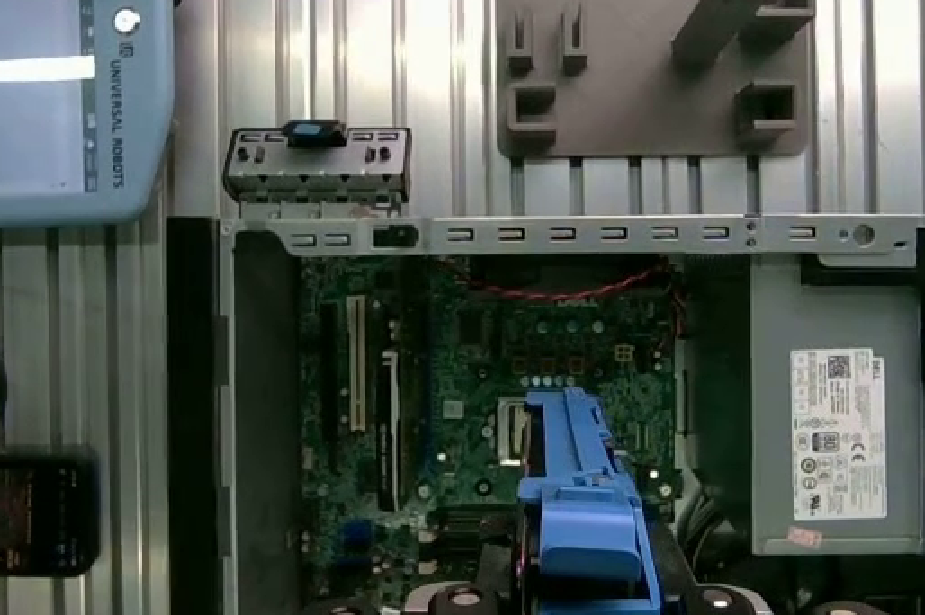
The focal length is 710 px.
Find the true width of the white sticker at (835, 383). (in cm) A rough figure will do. 4cm
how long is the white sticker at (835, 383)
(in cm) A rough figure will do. 8cm
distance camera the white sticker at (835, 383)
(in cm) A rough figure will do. 32cm
